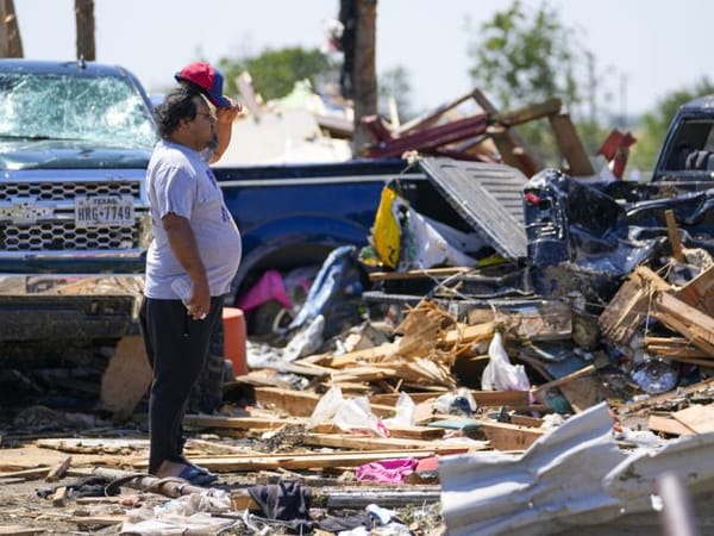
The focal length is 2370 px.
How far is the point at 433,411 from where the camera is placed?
1543 cm

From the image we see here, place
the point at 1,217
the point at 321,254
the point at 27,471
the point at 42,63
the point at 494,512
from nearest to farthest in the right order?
the point at 494,512
the point at 27,471
the point at 1,217
the point at 42,63
the point at 321,254

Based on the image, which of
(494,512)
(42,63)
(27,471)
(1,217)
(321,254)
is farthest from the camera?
(321,254)

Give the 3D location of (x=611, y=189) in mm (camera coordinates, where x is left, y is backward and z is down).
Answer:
(-1987, -18500, -609)

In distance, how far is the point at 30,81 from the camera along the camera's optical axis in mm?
18026

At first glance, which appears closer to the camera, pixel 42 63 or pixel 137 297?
pixel 137 297

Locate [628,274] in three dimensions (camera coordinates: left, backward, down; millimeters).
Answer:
(-1901, -16546, 46)

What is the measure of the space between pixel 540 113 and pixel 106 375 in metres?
10.7

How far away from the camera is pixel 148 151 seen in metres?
16.8

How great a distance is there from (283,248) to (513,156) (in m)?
3.79

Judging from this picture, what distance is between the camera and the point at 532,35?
65.5m

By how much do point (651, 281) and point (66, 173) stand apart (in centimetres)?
401

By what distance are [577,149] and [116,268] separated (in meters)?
11.4

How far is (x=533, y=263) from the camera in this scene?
16.8 m

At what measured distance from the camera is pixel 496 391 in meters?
16.2

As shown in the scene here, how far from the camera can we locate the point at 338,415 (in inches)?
599

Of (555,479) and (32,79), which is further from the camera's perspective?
(32,79)

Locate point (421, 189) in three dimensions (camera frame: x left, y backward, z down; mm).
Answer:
(-555, -20246, -667)

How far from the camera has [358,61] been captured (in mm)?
29349

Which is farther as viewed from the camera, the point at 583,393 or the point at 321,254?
the point at 321,254

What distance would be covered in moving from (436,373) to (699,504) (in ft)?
25.7

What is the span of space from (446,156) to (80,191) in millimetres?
9745

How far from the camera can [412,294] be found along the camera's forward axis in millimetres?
19101
